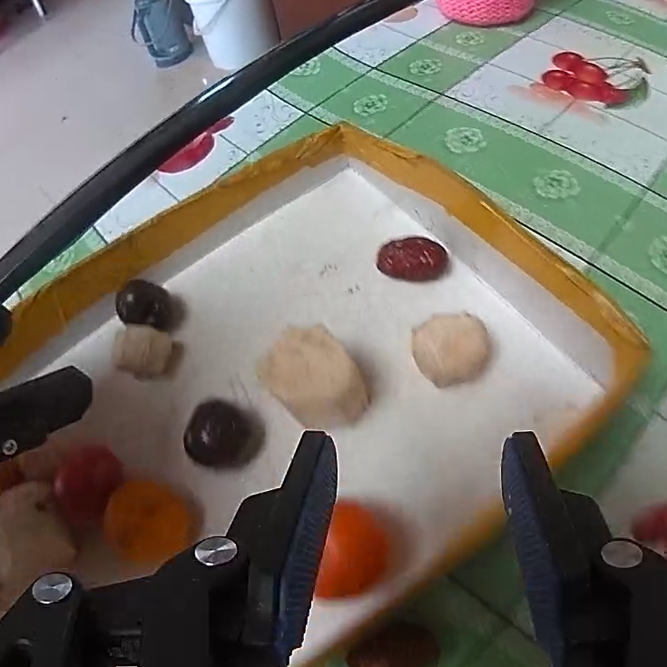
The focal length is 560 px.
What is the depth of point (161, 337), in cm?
21.7
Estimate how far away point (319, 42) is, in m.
0.36
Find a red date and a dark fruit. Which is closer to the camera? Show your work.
Red date: at (415, 259), depth ~ 23.3 cm
Dark fruit: at (218, 432), depth ~ 18.7 cm
Compare the depths: 18.7 < 23.3
Answer: dark fruit
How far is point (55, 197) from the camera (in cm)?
149.5
